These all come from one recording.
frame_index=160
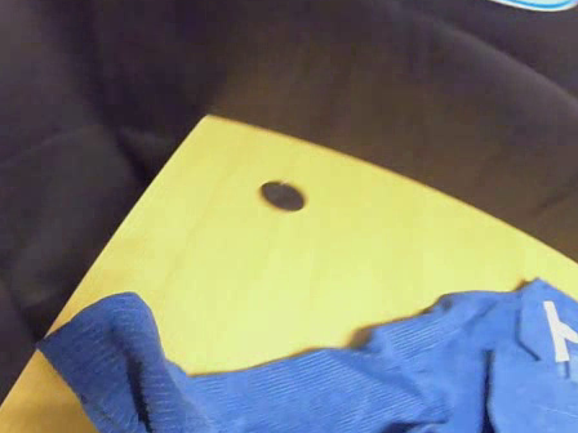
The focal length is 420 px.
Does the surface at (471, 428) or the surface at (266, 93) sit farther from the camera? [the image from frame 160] the surface at (266, 93)
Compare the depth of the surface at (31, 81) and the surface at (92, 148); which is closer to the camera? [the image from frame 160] the surface at (31, 81)
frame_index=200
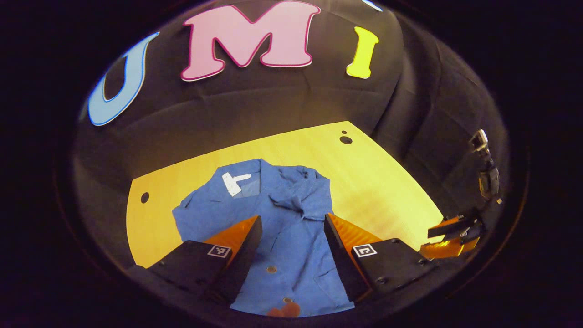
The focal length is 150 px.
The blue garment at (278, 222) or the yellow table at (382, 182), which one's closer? the blue garment
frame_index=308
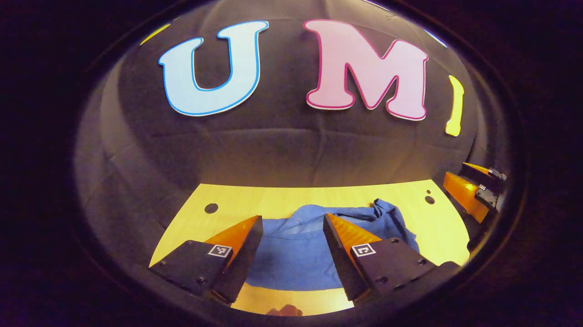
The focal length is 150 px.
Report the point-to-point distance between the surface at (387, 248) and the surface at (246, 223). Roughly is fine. 0.12 m
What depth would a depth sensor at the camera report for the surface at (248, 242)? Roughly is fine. 0.10 m
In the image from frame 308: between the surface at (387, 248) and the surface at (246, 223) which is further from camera the surface at (246, 223)
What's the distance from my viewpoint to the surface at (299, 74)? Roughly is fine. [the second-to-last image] 0.35 m
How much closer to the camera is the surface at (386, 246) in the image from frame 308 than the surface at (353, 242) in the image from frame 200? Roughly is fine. 0.02 m
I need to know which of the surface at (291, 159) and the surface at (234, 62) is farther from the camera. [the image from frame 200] the surface at (291, 159)
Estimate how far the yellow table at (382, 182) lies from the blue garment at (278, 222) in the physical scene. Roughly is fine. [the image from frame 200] 0.35 m
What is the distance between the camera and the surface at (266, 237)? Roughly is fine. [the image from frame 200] 0.30 m
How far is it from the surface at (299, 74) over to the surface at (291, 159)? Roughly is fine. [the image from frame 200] 0.31 m
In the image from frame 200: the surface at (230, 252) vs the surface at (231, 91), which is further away the surface at (231, 91)
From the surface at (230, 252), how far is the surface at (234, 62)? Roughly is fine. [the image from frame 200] 0.40 m
